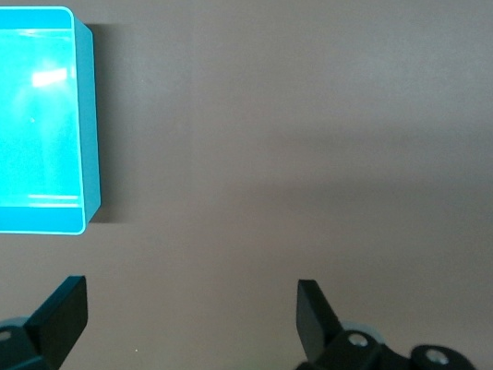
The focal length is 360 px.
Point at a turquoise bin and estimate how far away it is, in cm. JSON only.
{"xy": [7, 130], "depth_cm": 60.6}
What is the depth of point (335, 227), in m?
0.63
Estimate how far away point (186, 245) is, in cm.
63.7
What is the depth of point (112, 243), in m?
0.64
